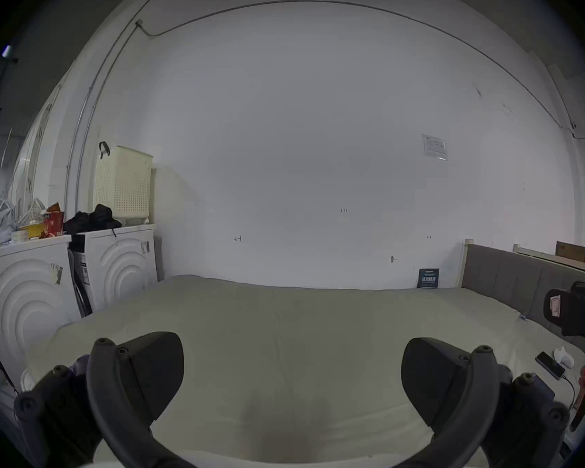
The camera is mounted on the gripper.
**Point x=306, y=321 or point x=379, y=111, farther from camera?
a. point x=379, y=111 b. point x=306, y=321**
a. point x=379, y=111

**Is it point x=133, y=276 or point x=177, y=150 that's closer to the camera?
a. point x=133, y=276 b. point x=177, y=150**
a. point x=133, y=276

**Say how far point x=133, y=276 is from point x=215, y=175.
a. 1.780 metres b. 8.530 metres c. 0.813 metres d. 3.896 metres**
c. 0.813 metres

